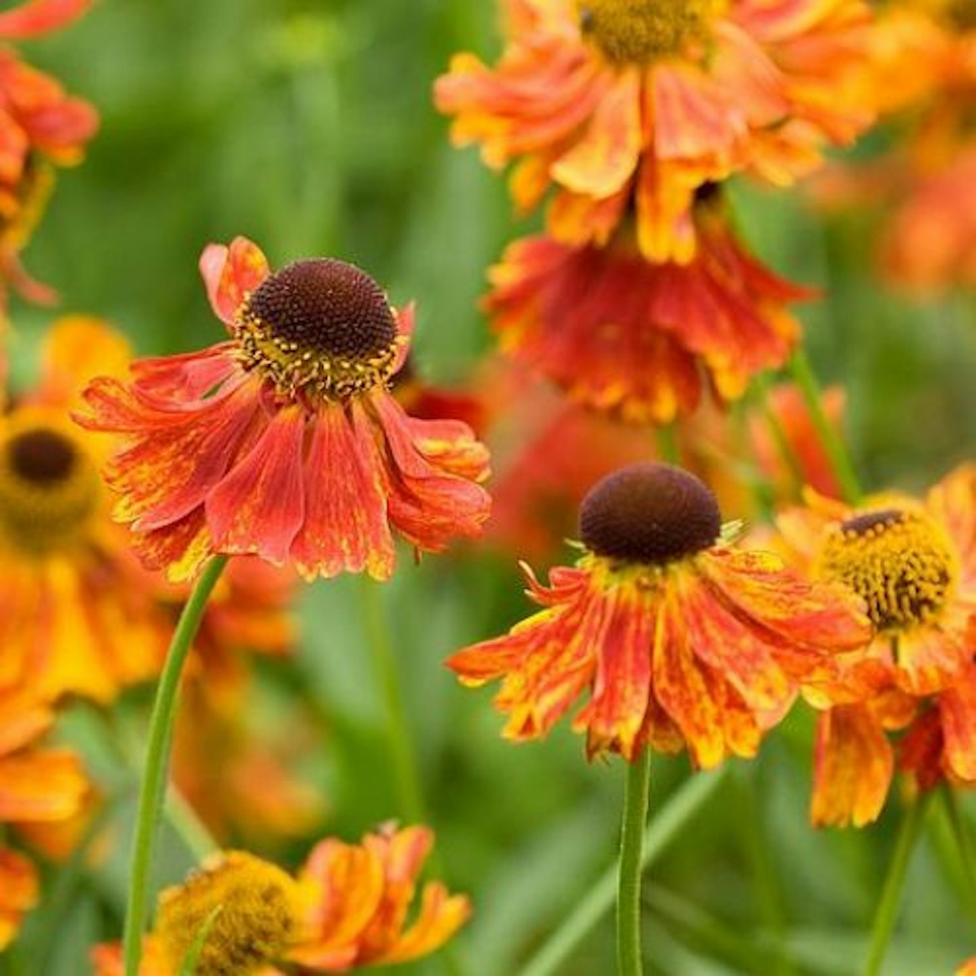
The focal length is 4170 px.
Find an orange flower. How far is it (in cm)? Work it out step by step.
Position in the image: (665, 629)
Edges: (448, 662), (858, 609)
Span in pixels = √((858 - 448)² + (662 - 609)²) = 413 px
Actual span ≈ 5.1 cm
Depth = focal length · actual span / span in pixels = 4170 · 5.1 / 413 = 51.5 cm
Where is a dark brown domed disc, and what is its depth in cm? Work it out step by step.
Position in the image: (649, 514)
Edges: (580, 517), (718, 512)
Span in pixels = √((718 - 580)² + (517 - 512)²) = 138 px
Actual span ≈ 1.7 cm
Depth = focal length · actual span / span in pixels = 4170 · 1.7 / 138 = 51.4 cm
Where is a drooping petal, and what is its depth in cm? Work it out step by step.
Position in the image: (345, 500)
Edges: (339, 406), (346, 570)
Span in pixels = √((346 - 339)² + (570 - 406)²) = 164 px
Actual span ≈ 2.0 cm
Depth = focal length · actual span / span in pixels = 4170 · 2.0 / 164 = 50.9 cm
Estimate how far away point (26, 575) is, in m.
0.749
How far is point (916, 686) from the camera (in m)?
0.540
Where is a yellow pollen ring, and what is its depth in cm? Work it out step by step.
Position in the image: (308, 362)
Edges: (237, 346), (385, 381)
Span in pixels = √((385 - 237)² + (381 - 346)²) = 152 px
Actual span ≈ 1.9 cm
Depth = focal length · actual span / span in pixels = 4170 · 1.9 / 152 = 52.1 cm
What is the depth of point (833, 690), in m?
0.520
